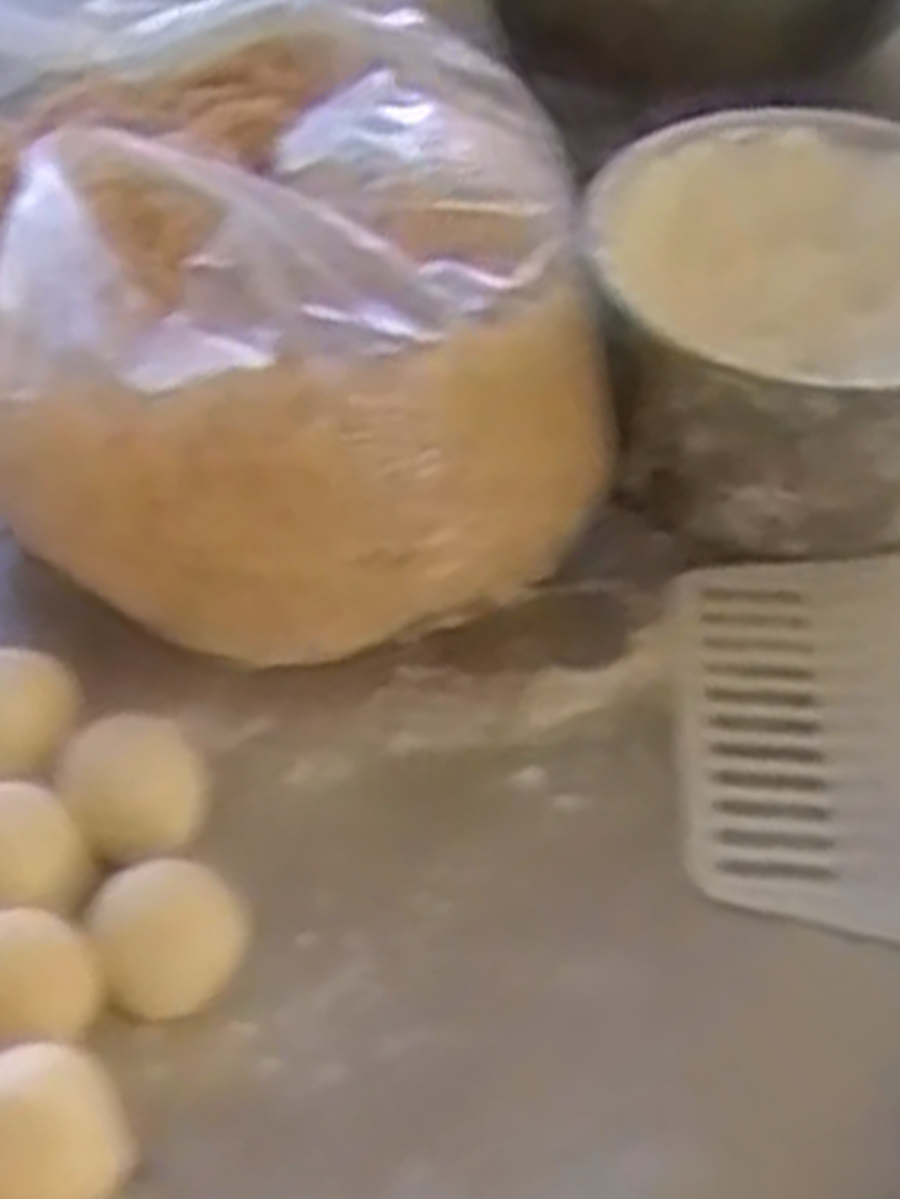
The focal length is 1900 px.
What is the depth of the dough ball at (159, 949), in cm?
54.4
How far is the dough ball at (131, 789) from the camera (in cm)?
57.3
